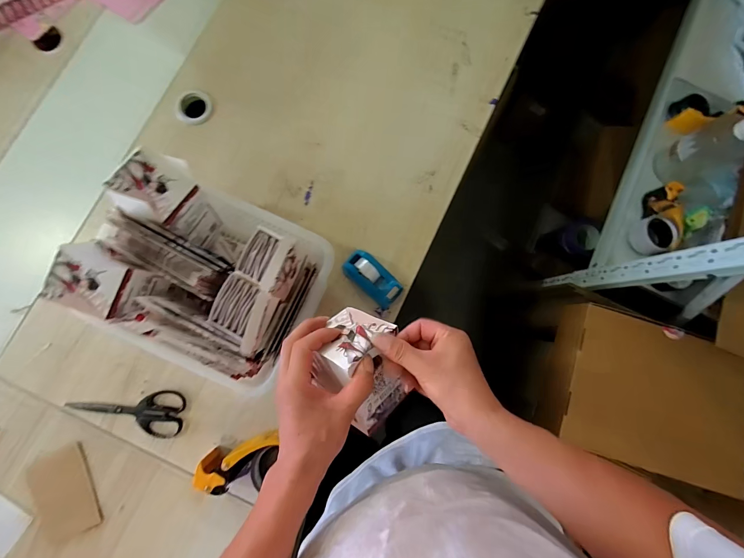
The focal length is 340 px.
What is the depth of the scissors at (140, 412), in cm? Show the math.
Edge pixels: (65, 406), (186, 406)
Actual size parallel to the image plane ≈ 21.2 cm
Size in pixels = 186 - 65 = 121 px
Depth = focal length × actual size / size in pixels = 340 × 21.2 / 121 = 59.6 cm
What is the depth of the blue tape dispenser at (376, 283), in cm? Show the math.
Edge pixels: (349, 256), (395, 299)
Actual size parallel to the image plane ≈ 11.5 cm
Size in pixels = √((395 - 349)² + (299 - 256)²) = 63 px
Depth = focal length × actual size / size in pixels = 340 × 11.5 / 63 = 62.1 cm
